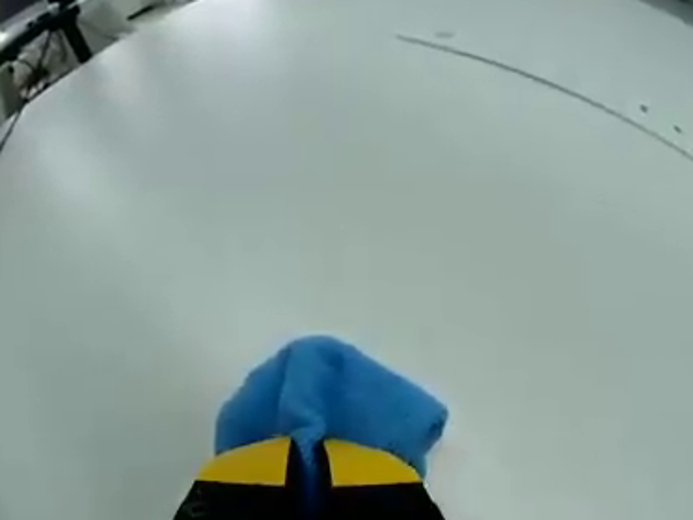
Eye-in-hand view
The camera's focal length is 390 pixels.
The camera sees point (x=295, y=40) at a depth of 14.0 in.
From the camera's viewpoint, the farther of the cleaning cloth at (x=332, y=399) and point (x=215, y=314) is point (x=215, y=314).
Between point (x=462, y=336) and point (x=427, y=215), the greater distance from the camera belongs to point (x=427, y=215).
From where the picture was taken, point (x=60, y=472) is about 4.9 in away.
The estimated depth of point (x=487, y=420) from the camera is 5.3 in.
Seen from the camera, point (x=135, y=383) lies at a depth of 6.0 in.
